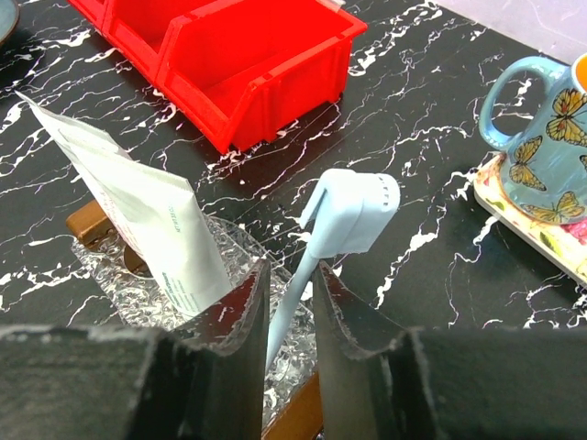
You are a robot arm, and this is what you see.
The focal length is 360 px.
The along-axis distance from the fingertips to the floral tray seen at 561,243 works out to 102 mm.
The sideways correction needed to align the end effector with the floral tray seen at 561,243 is 230 mm right.
